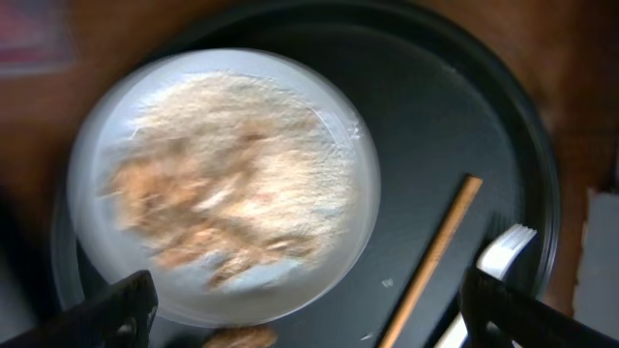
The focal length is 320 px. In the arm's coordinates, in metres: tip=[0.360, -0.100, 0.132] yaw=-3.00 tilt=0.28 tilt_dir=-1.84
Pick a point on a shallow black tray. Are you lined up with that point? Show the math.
Shallow black tray: pixel (441, 101)
Going straight down, the gripper lands at: (288, 186)
Offset right in the image ≈ 0.111 m
Offset up in the image ≈ 0.059 m
Image right, in the arm's axes = (cos(yaw), sin(yaw)) = (cos(-3.00), sin(-3.00)) = (-0.990, -0.141)
Image up, in the arm's axes = (-sin(yaw), cos(yaw)) = (0.141, -0.990)
Move = offset right × image right + offset up × image up = 0.111 × (-0.990, -0.141) + 0.059 × (0.141, -0.990) = (-0.102, -0.074) m
Goal = tip + move = (0.360, -0.100) + (-0.102, -0.074) = (0.258, -0.174) m
Distance to move = √((-0.102)² + (-0.074)²) = 0.126 m
Lined up (within 0.02 m)? 0.126 ≥ 0.02, so no
